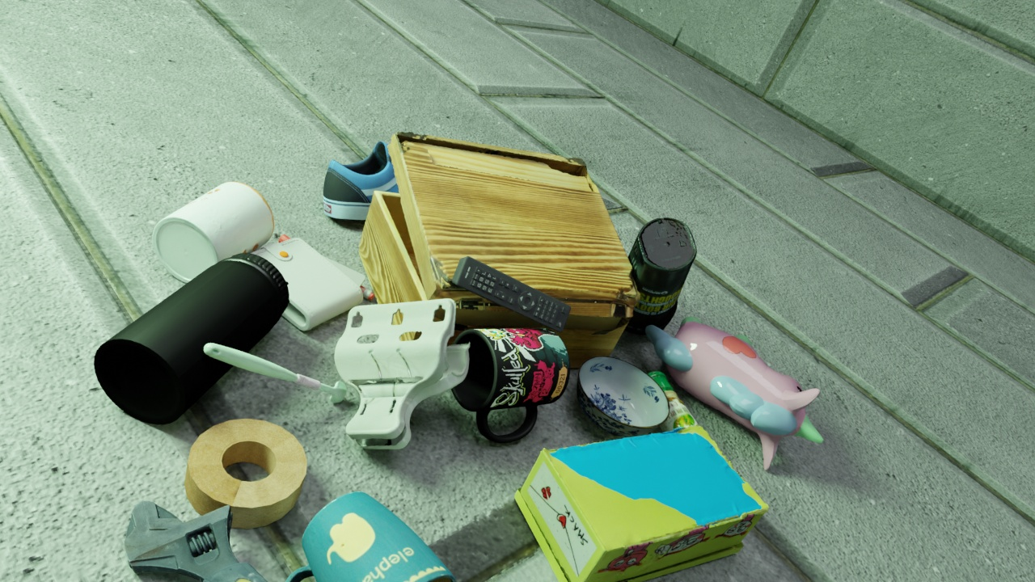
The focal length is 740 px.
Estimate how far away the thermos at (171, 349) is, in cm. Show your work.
Edge pixels: (116, 405), (270, 263)
Actual size parallel to the image plane ~ 19.8 cm
Apparent size = sqrt((270 - 116)**2 + (405 - 263)**2) = 209 px
Depth = focal length * actual size / apparent size = 740 * 19.8 / 209 = 70.1 cm
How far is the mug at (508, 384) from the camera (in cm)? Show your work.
Edge pixels: (453, 387), (566, 387)
Actual size parallel to the image plane ~ 11.7 cm
Apparent size = 566 - 453 = 113 px
Depth = focal length * actual size / apparent size = 740 * 11.7 / 113 = 76.6 cm
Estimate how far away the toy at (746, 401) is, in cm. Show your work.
Edge pixels: (645, 328), (822, 440)
Actual size parallel to the image plane ~ 26.3 cm
Apparent size = sqrt((822 - 645)**2 + (440 - 328)**2) = 209 px
Depth = focal length * actual size / apparent size = 740 * 26.3 / 209 = 93.1 cm
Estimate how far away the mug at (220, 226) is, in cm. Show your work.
Edge pixels: (159, 257), (267, 203)
Actual size parallel to the image plane ~ 13.4 cm
Apparent size = sqrt((267 - 159)**2 + (257 - 203)**2) = 121 px
Depth = focal length * actual size / apparent size = 740 * 13.4 / 121 = 82.0 cm
